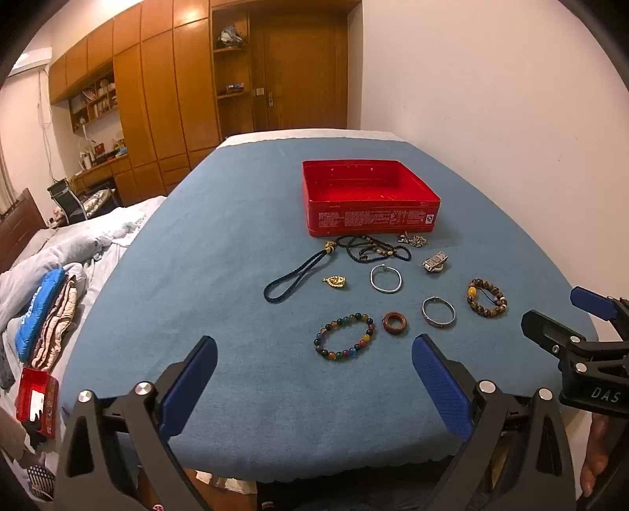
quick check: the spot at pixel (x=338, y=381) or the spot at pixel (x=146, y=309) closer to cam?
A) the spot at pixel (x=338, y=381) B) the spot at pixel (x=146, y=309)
A
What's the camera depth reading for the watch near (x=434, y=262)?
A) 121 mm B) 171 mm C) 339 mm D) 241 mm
C
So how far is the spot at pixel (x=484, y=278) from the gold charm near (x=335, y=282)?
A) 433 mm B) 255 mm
B
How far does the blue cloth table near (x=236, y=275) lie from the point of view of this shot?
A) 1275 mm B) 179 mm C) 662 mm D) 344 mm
D
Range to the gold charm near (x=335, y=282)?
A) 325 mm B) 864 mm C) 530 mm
A
